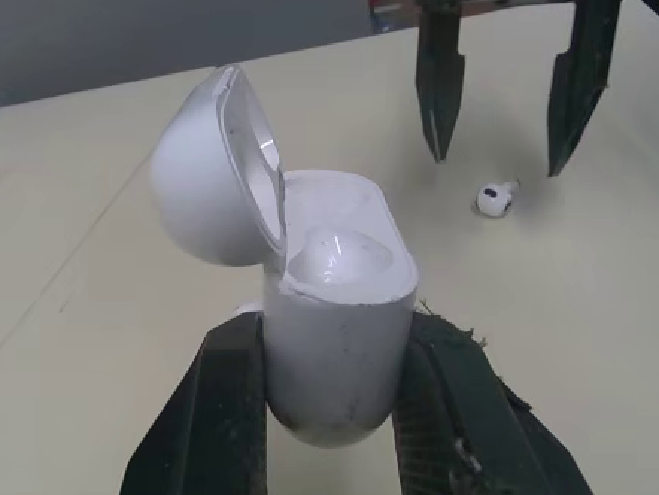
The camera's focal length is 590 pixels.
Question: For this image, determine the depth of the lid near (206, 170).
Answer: 6.8 cm

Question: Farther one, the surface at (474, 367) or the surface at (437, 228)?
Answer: the surface at (437, 228)

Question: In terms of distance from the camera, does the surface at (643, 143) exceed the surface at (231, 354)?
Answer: yes

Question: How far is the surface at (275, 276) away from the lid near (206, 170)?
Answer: 1.8 cm

